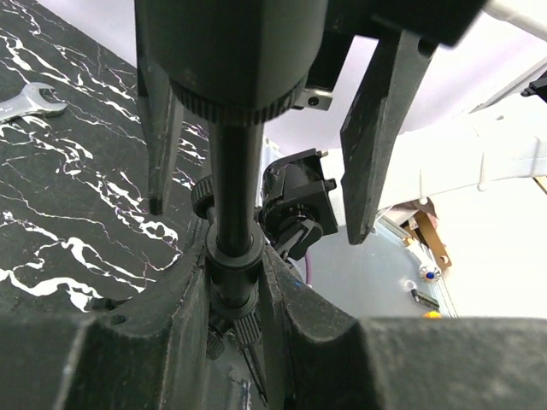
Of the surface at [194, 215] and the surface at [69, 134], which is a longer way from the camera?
The more distant is the surface at [194, 215].
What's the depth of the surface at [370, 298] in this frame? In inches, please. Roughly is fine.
24 inches, roughly.
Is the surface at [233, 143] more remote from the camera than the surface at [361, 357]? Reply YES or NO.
YES.
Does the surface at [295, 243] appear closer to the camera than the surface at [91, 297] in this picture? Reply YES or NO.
NO.
